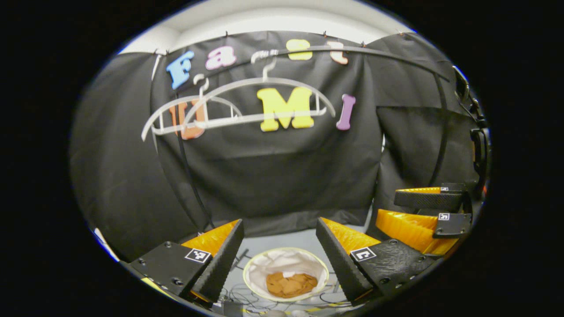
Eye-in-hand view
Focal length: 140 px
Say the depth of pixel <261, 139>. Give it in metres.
Roughly 0.762 metres.

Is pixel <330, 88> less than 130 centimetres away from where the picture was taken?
Yes.

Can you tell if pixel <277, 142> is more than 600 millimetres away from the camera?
Yes.

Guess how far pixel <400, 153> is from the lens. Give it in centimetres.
Roughly 71.0 centimetres.

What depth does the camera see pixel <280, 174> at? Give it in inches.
Roughly 33.0 inches.

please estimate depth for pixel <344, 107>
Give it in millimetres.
Roughly 737 millimetres.

